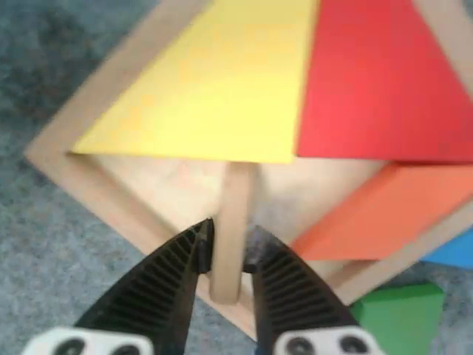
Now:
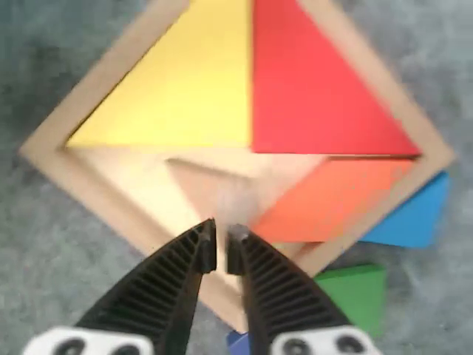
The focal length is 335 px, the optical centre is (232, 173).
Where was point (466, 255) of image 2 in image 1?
out of view
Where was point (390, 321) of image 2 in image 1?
[439, 341]
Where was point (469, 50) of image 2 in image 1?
out of view
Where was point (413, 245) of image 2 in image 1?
out of view
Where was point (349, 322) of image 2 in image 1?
on the gripper
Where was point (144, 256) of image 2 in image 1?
hidden
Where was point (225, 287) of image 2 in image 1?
hidden
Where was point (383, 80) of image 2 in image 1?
out of view
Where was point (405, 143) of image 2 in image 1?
out of view
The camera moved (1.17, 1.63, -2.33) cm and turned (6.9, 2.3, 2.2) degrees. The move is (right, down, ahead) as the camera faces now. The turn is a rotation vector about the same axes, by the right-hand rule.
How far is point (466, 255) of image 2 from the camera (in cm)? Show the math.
Same point in image 1: out of view, so can't triangulate
Depth: about 16.0 cm
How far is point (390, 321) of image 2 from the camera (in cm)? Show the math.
Same point in image 1: (439, 341)
Lens distortion: small
With the camera's turn undone = (439, 341) rotated by (-6.9, -2.3, -2.2) degrees = (442, 381)
Disparity in y = 381 - 321 = 60 px
Pixels from centre = 381 - 173 = 208 px
Depth = (focal length * move down - pixels from centre * move ahead) / disparity = (335 * 1.63 - 208 * (-2.33)) / 60 = (546.05 - (-484.64)) / 60 = 1030.69 / 60 = 17.2 cm
